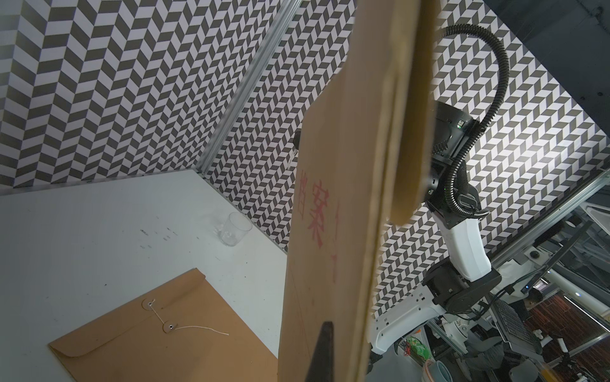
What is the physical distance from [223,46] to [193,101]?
160mm

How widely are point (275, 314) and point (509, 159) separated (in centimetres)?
79.1

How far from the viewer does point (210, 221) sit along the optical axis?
654mm

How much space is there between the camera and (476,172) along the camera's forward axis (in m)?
0.659

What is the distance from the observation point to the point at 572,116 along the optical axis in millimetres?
587

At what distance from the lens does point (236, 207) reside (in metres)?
0.807

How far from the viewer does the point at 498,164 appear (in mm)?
644

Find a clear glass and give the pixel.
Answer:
[234,228]

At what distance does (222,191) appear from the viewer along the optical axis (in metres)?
0.838

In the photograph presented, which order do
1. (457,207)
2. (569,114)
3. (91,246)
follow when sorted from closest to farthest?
(457,207) < (91,246) < (569,114)

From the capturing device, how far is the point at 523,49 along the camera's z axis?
57.0 centimetres

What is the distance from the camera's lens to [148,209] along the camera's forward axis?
549mm

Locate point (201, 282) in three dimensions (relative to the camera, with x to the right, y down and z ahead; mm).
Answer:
(-274, 172, 488)

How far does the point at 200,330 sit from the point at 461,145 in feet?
1.768

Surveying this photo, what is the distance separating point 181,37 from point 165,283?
48.9 centimetres

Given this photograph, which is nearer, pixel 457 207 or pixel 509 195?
pixel 457 207

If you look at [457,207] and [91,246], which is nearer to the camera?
[457,207]

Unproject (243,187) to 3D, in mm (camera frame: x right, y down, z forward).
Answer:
(-294, -51, 819)
